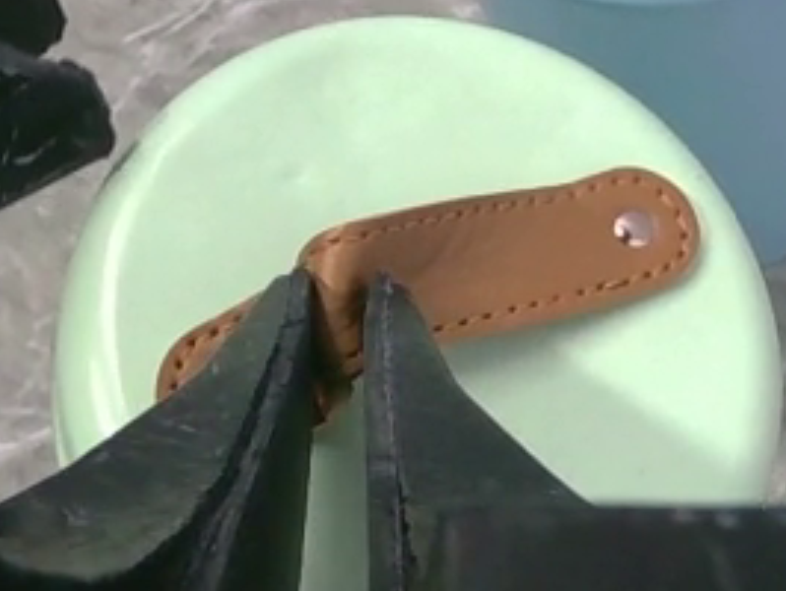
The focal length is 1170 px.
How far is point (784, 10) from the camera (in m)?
0.22
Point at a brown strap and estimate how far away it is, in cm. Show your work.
Position in the image: (497, 261)
Endpoints: (483, 196), (520, 327)
Size in pixels = sqrt((520 - 483)^2 + (327 - 196)^2) = 136 px
Actual size ≈ 1.9 cm
Depth = focal length * actual size / size in pixels = 1170 * 1.9 / 136 = 16.3 cm
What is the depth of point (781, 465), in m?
0.30
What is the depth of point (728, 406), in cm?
15.8
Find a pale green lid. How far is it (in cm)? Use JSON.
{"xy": [353, 119], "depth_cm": 17.7}
